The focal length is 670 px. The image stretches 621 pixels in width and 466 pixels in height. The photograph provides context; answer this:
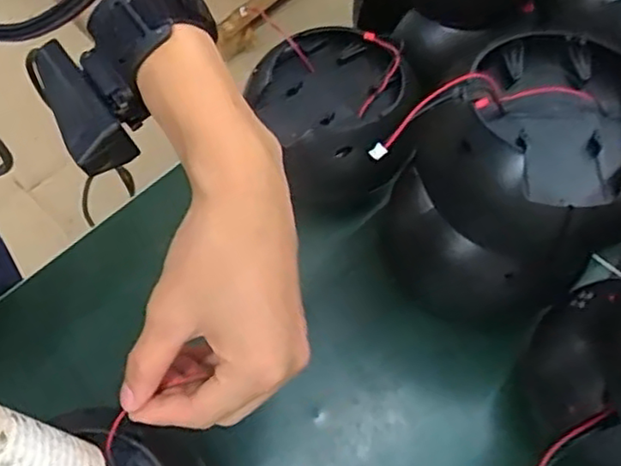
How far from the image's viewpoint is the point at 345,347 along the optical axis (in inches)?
19.06

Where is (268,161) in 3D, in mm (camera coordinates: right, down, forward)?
(-20, -33, 303)

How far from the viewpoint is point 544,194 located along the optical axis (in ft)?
1.137

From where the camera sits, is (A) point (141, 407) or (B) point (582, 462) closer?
(A) point (141, 407)

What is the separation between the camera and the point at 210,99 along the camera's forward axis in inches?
11.67

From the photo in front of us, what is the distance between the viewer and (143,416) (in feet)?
1.046

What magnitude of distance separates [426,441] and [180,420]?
0.192 metres

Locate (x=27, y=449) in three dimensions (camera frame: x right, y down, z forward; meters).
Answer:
(-0.124, 0.095, 0.282)

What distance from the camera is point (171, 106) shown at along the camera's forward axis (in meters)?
0.299

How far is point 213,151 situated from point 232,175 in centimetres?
1.4

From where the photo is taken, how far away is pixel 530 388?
0.433m

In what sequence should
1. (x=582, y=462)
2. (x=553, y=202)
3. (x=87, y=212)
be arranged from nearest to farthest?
(x=553, y=202)
(x=582, y=462)
(x=87, y=212)

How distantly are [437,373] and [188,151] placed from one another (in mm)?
258

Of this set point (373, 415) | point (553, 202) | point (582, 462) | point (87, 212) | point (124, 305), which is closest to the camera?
point (553, 202)

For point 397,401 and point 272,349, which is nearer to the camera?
point 272,349

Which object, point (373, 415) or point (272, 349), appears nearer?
point (272, 349)

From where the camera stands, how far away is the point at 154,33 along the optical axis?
29.4 centimetres

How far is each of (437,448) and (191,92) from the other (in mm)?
279

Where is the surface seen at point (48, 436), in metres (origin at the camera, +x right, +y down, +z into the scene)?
(-0.121, 0.094, 0.297)

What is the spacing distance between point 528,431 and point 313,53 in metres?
0.299

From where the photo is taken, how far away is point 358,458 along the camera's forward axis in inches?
17.17

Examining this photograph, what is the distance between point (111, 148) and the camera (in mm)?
327

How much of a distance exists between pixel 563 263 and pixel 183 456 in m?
0.257
